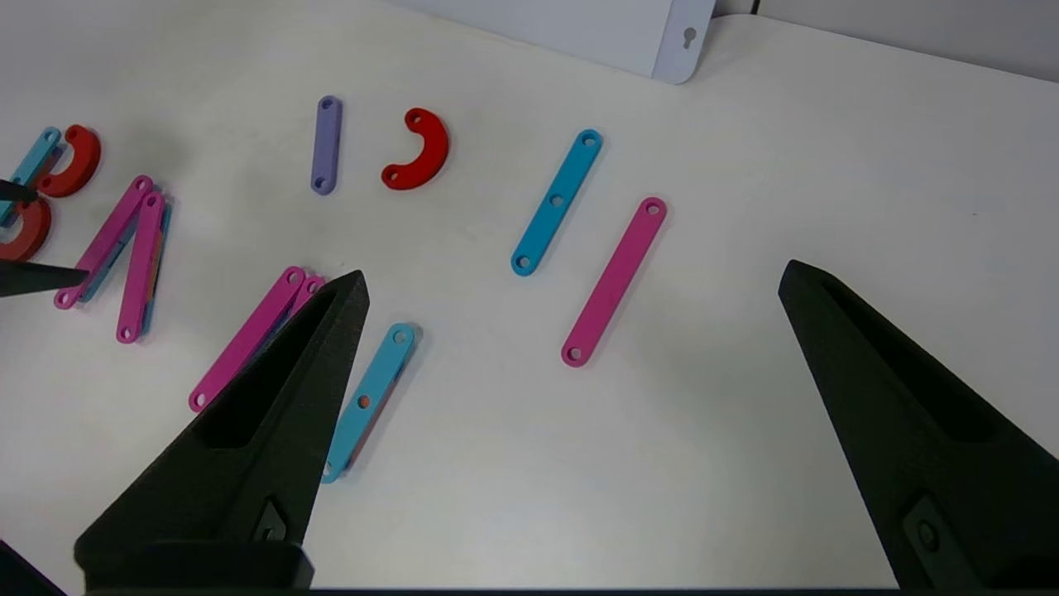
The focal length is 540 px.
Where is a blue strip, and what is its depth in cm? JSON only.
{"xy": [531, 249], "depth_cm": 37.8}
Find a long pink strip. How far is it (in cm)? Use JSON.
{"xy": [119, 220], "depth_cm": 45.8}
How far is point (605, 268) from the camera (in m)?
0.364
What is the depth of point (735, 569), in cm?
31.0
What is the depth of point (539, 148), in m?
0.406
